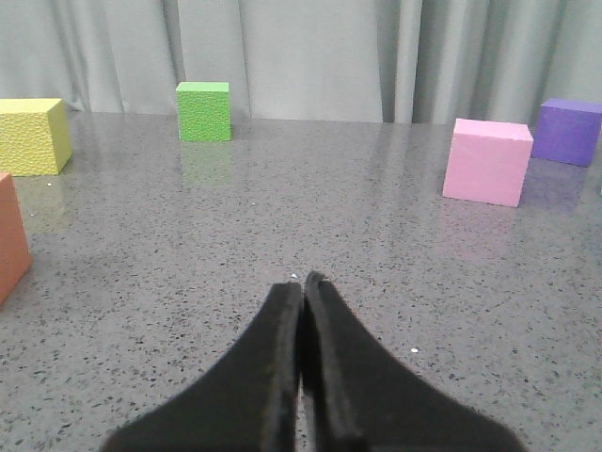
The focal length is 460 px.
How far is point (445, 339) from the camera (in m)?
0.238
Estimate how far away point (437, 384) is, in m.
0.209
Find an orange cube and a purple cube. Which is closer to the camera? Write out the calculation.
Orange cube: pixel (10, 236), depth ~ 26.7 cm
Purple cube: pixel (569, 130), depth ~ 50.8 cm
Comparison: 26.7 < 50.8
Answer: orange cube
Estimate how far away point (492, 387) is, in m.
0.209
